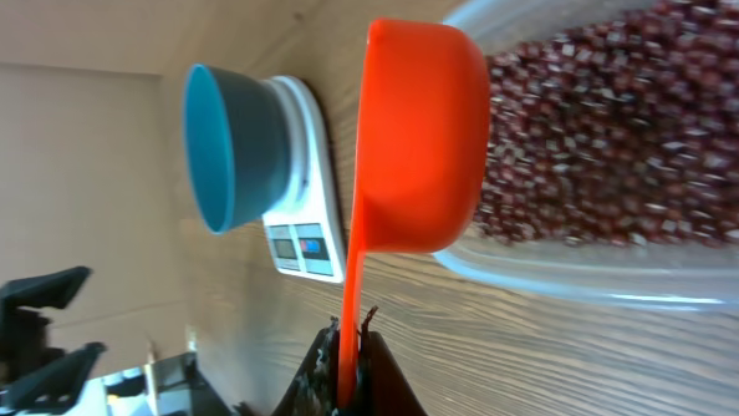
The distance from the camera to pixel [209, 275] is 87.2 centimetres.
The distance from pixel [281, 208] to pixel [96, 288] is 86.2 centimetres.
The camera is separated from pixel [96, 288] by 100.6 centimetres.
Pixel [589, 50] is at a depth of 16.7 centimetres.
The distance from the camera to pixel [355, 379] is 7.4 centimetres.
The distance from the camera to pixel [281, 208] exceeds that to pixel [560, 25] by 25.9 centimetres.
